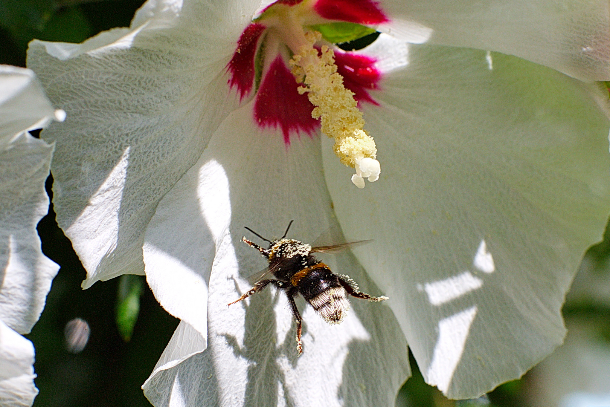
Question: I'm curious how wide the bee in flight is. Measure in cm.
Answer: 1.7 cm

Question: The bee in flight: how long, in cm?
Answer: 2.5 cm

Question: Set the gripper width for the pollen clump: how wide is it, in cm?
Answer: 0.7 cm

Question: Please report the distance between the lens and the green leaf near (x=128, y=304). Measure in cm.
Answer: 16.4 cm

